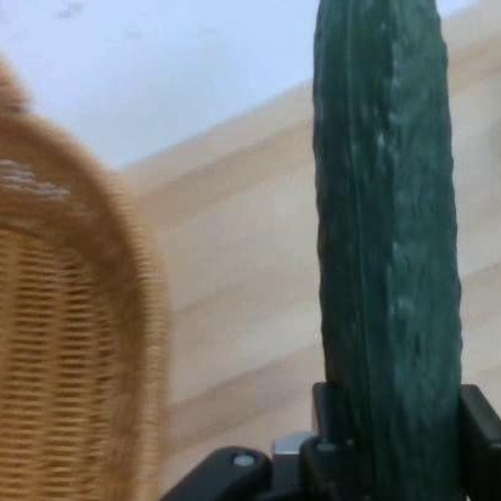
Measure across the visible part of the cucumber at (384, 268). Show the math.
Physical size ≈ 2.9 cm
Opposite edges: (321, 271), (456, 265)
Size in pixels = sqrt((456 - 321)^2 + (271 - 265)^2) = 135 px
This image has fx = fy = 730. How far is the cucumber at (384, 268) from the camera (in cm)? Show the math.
Depth = focal length * physical size / size in pixels = 730 * 2.9 / 135 = 15.7 cm
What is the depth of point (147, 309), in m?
0.331
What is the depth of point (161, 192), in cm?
41.6
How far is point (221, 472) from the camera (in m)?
0.127
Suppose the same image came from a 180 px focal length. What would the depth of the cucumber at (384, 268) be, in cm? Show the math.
Depth = focal length * physical size / size in pixels = 180 * 2.9 / 135 = 3.9 cm
